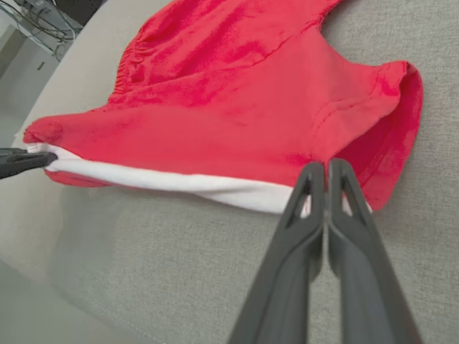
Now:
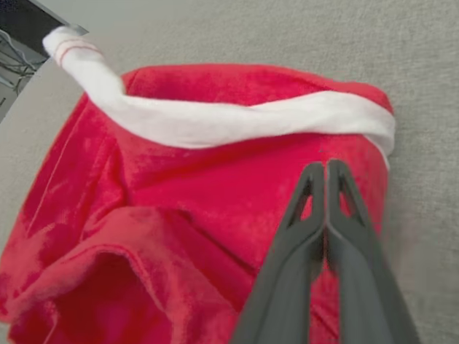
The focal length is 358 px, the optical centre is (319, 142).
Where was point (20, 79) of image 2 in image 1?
[58, 45]
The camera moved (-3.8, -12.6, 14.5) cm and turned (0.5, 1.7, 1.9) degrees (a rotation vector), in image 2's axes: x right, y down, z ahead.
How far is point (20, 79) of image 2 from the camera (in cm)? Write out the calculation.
Same point in image 1: (58, 45)
Lens distortion: too large to triangulate
Depth ≈ 130.7 cm
